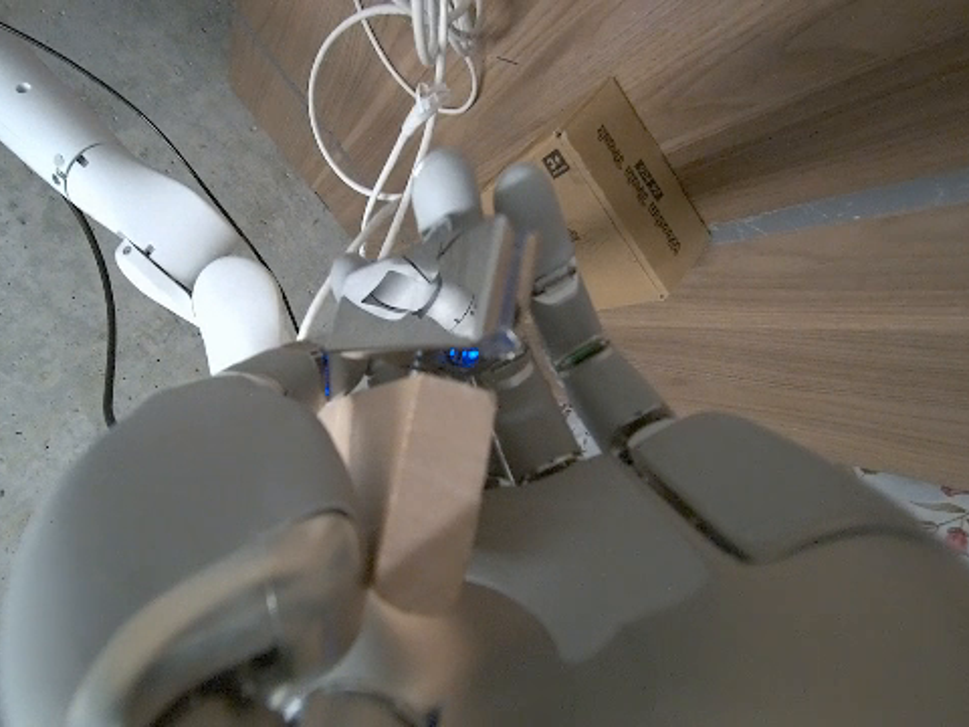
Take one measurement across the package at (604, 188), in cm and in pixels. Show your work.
True span ≈ 14.4 cm
Endpoints: (563, 118), (667, 294)
Span in pixels = sqrt((667 - 563)^2 + (294 - 118)^2) = 204 px
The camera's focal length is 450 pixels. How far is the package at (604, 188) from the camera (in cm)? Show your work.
Depth = focal length * true span / span in pixels = 450 * 14.4 / 204 = 31.8 cm
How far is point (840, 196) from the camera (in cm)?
28.4
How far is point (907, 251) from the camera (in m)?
0.281
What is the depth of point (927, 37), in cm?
21.4
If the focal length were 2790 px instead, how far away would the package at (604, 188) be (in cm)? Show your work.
Depth = focal length * true span / span in pixels = 2790 * 14.4 / 204 = 196.9 cm
